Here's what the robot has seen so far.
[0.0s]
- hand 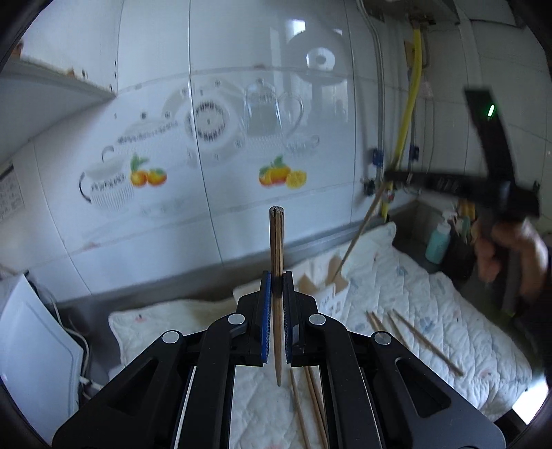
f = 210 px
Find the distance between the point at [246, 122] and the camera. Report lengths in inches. 13.2 inches.
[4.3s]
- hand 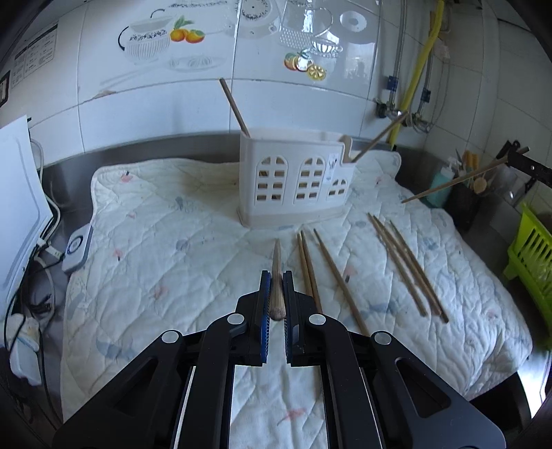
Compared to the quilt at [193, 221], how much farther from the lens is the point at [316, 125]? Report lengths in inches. 4.8 inches.
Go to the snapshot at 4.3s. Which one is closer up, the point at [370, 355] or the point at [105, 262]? The point at [370, 355].
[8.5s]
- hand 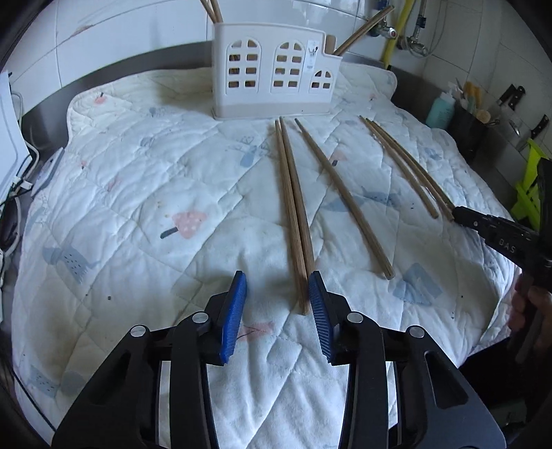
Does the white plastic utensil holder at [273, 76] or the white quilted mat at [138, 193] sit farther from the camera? The white plastic utensil holder.
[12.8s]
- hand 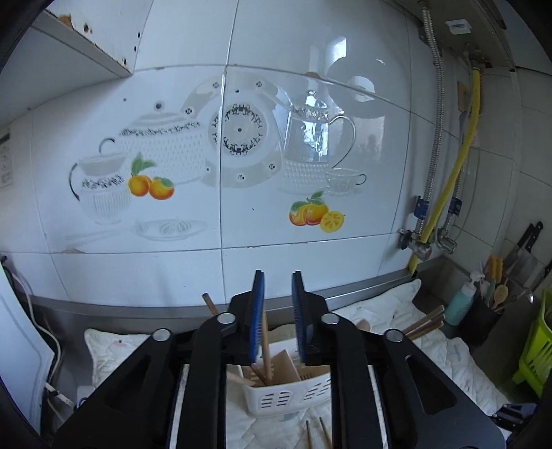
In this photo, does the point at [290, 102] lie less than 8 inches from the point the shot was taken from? No.
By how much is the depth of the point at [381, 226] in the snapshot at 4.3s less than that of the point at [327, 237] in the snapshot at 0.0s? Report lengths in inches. 4.7 inches.
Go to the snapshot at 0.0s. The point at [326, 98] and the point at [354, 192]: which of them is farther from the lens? The point at [354, 192].
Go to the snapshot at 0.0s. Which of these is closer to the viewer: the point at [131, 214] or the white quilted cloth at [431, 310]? The point at [131, 214].
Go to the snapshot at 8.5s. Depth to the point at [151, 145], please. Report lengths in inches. 8.7 inches.
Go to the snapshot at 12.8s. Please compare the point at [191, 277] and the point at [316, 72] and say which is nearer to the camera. The point at [316, 72].
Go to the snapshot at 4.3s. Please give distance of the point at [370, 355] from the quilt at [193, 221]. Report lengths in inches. 12.9 inches.
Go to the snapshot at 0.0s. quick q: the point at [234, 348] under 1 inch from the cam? No.
